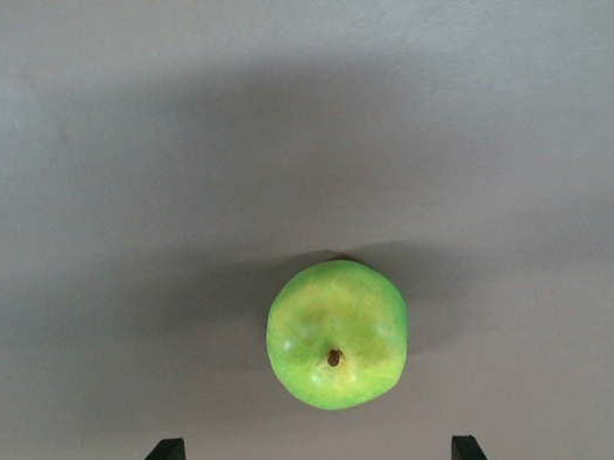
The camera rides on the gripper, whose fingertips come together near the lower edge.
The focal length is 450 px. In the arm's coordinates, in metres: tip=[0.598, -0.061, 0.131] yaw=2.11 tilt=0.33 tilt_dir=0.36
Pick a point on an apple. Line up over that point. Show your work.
Apple: pixel (337, 331)
Spot straight below the gripper: (333, 339)
Error right in the picture: about 0.002 m
Error up in the picture: about 0.005 m
Picture right, in the arm's axes = (cos(yaw), sin(yaw)) = (cos(2.11), sin(2.11)) = (-0.513, 0.858)
Picture up, in the arm's axes = (-sin(yaw), cos(yaw)) = (-0.858, -0.513)
Move = error right * picture right + error up * picture up = 0.002 * (-0.513, 0.858) + 0.005 * (-0.858, -0.513) = (-0.005, -0.001) m
Goal = tip + move = (0.598, -0.061) + (-0.005, -0.001) = (0.593, -0.062) m
Distance to move = sqrt((-0.005)^2 + (-0.001)^2) = 0.005 m
Lined up to begin with (within 0.02 m)? 0.005 < 0.02, so yes
